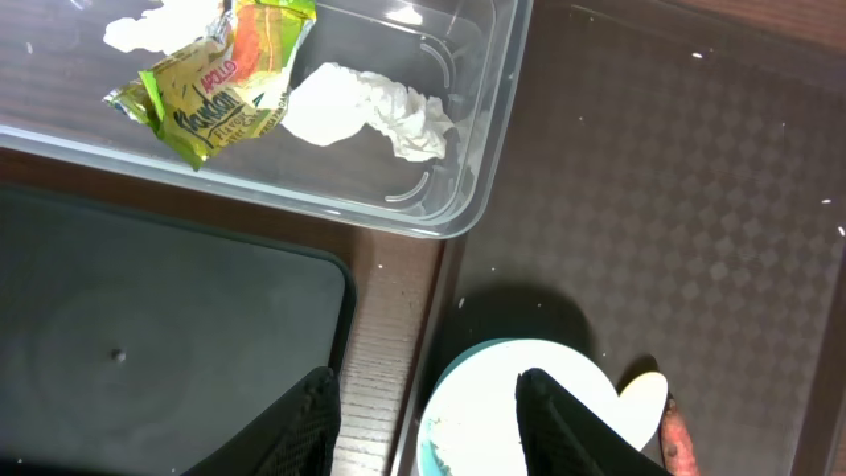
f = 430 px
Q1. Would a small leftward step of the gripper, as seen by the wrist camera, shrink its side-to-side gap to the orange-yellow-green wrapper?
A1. yes

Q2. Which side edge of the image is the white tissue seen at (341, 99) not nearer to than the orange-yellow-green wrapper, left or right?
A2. left

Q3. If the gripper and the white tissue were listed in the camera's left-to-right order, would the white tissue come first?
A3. yes

